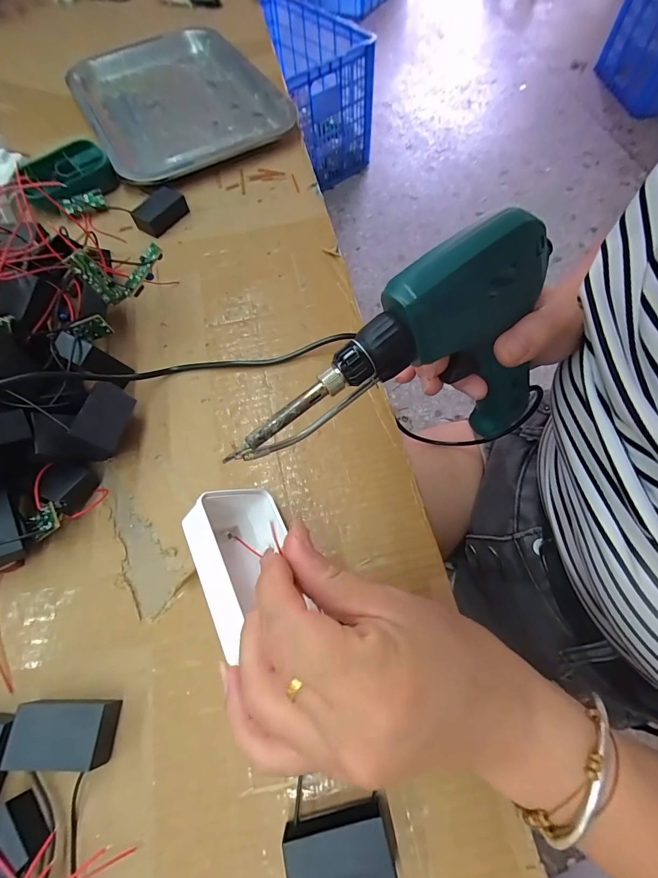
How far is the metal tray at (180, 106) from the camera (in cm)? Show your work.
Endpoints: (102, 150), (276, 85)
Actual size ≈ 22.3 cm
Apparent size = √((276 - 102)² + (150 - 85)²) = 186 px
Focal length ≈ 380 px
Depth = focal length · actual size / apparent size = 380 · 22.3 / 186 = 45.6 cm
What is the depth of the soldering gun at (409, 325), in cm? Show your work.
Endpoints: (223, 460), (543, 223)
Actual size ≈ 23.3 cm
Apparent size = √((543 - 223)² + (460 - 223)²) = 398 px
Depth = focal length · actual size / apparent size = 380 · 23.3 / 398 = 22.2 cm
